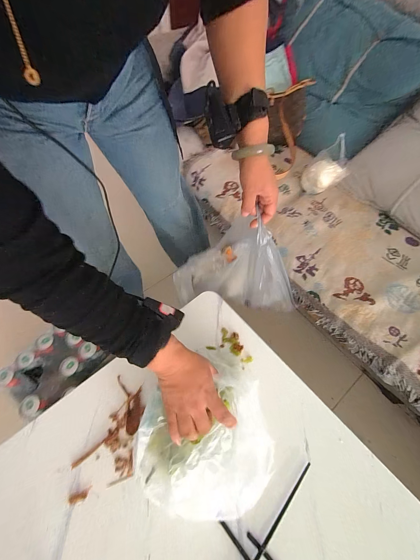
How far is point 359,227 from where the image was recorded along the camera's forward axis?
28.68 inches

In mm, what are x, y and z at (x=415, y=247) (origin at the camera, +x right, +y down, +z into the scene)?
(605, -97, 678)

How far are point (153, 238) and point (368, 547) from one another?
1.194 meters

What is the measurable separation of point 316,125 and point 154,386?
1.034 metres

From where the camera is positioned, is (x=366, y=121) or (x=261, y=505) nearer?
(x=261, y=505)

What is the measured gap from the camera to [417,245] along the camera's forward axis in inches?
26.67

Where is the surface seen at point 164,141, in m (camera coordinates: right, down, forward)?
(-0.100, -0.307, 0.509)

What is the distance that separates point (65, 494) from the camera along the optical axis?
370 mm

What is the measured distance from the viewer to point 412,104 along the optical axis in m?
0.747

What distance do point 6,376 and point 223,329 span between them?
659 millimetres

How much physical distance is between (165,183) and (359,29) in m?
0.921

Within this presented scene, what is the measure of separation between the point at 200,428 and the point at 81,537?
0.808ft

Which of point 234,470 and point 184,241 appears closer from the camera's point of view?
point 234,470

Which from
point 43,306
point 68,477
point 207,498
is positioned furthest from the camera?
point 68,477

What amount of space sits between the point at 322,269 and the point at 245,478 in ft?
1.687

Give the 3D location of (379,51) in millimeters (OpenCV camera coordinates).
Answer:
(572, -771, 779)

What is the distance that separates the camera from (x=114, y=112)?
42.2cm

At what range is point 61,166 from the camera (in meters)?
0.419

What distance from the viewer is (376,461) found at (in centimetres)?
40.1

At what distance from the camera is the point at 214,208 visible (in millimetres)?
813

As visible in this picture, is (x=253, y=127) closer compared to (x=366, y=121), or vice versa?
(x=253, y=127)

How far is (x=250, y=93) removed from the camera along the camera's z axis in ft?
1.063

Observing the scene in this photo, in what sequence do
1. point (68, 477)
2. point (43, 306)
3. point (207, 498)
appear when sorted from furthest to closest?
1. point (68, 477)
2. point (207, 498)
3. point (43, 306)
